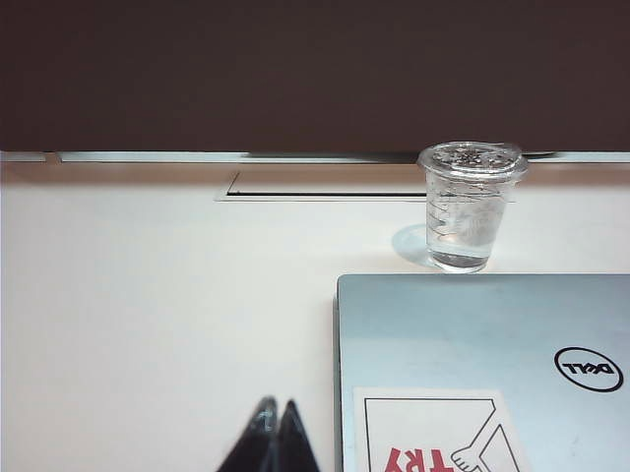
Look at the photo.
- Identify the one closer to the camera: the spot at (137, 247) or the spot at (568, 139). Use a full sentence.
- Between the spot at (137, 247) and the spot at (568, 139), the lens is nearest to the spot at (137, 247).
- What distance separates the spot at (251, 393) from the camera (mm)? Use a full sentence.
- Relative to the camera, the spot at (251, 393) sits at a depth of 303 mm.
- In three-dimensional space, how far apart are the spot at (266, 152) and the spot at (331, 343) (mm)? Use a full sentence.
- The direct distance between the spot at (266, 152) and the spot at (331, 343) works out to 444 mm.
